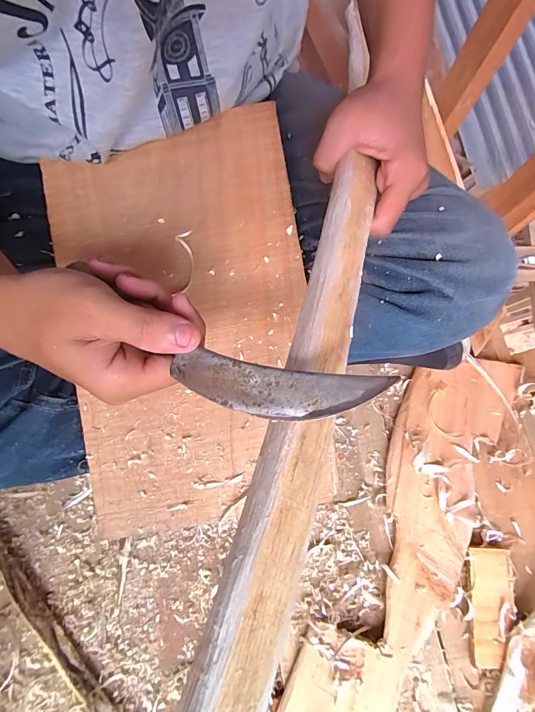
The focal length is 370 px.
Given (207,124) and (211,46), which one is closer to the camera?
(211,46)

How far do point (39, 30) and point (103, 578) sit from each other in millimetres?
487

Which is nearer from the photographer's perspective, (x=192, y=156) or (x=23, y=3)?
(x=23, y=3)

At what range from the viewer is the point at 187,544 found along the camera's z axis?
1.407 feet

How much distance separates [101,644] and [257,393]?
413 millimetres

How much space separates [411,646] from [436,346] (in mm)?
322

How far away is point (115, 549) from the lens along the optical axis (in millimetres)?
423

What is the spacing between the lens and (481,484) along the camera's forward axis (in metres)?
0.448

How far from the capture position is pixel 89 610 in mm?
403

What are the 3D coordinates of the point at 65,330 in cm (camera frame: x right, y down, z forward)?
(-9.5, -1.2, 17.4)

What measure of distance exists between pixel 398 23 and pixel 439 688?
61.6 cm

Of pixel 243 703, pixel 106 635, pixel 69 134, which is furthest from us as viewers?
pixel 106 635

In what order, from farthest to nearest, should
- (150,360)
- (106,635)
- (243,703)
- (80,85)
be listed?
(106,635) > (80,85) > (150,360) > (243,703)

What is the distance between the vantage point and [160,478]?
0.960ft

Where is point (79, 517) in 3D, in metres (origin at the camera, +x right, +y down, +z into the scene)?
(-0.220, 0.189, 0.430)

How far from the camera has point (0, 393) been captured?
0.908ft

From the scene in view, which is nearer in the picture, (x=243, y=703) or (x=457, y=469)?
(x=243, y=703)

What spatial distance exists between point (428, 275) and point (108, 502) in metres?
0.304

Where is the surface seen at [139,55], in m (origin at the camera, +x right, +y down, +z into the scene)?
(-0.077, -0.180, 0.219)

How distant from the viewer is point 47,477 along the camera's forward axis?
0.320 meters

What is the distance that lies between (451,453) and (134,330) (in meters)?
0.413

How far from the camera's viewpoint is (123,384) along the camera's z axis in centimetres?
18.6

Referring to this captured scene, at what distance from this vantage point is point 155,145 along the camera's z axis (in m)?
0.302
